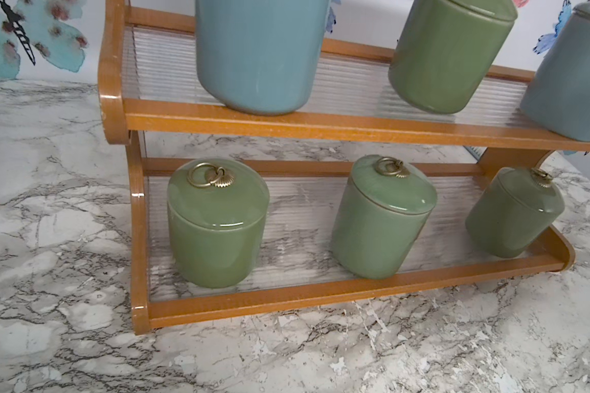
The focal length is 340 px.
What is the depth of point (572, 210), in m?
0.56
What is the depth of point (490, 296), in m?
0.39
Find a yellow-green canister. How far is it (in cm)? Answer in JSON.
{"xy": [462, 17], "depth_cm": 23.8}
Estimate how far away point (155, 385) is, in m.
0.25
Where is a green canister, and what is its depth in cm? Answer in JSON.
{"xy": [387, 204], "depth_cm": 28.0}
